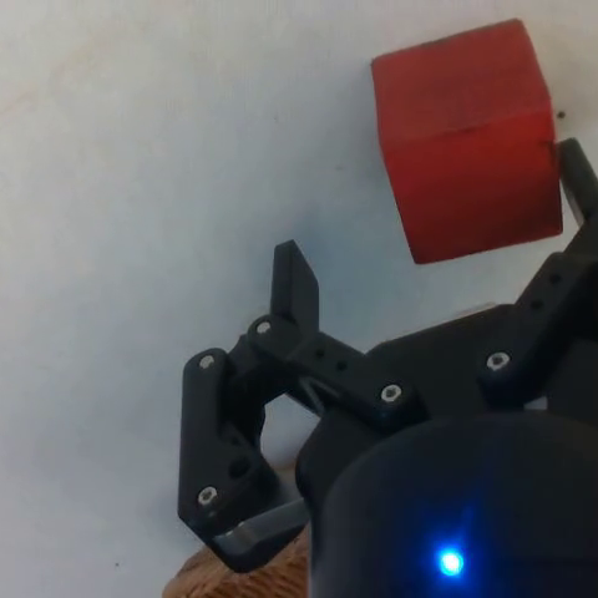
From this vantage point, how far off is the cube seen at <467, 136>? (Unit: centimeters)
~19.9 cm
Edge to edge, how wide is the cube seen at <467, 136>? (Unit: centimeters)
~4.4 cm
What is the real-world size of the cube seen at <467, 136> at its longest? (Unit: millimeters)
~67 mm
